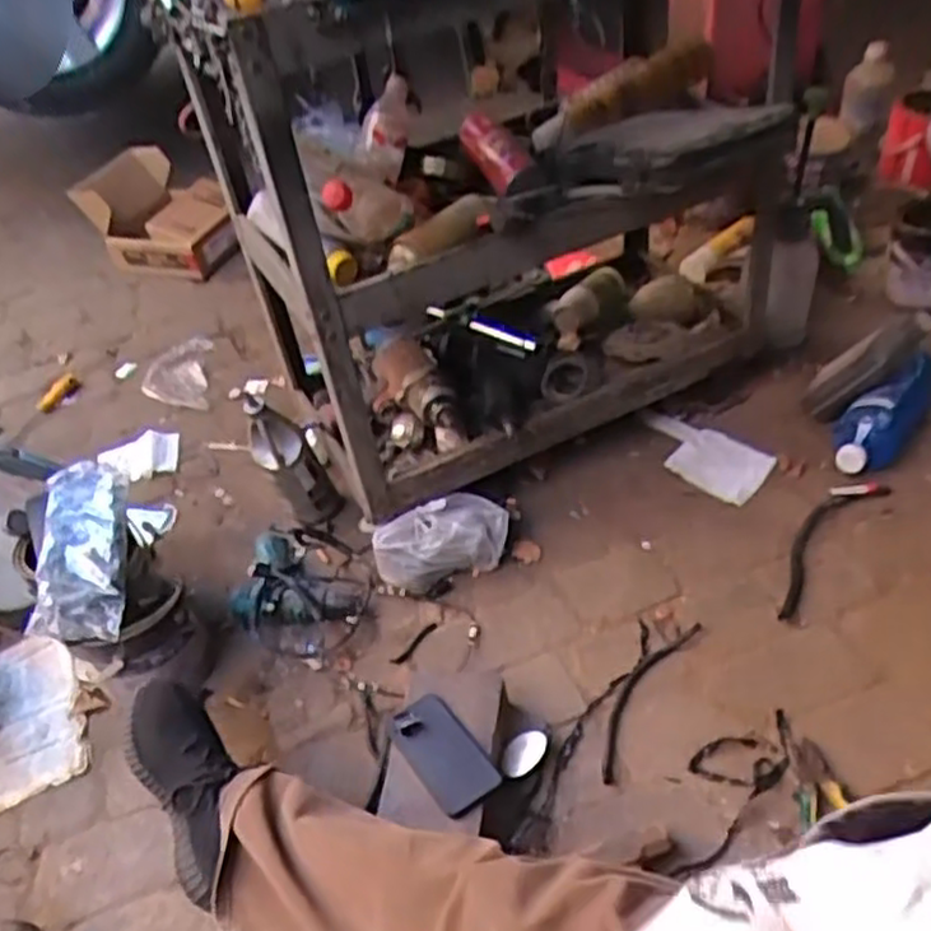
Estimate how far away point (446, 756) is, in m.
0.981
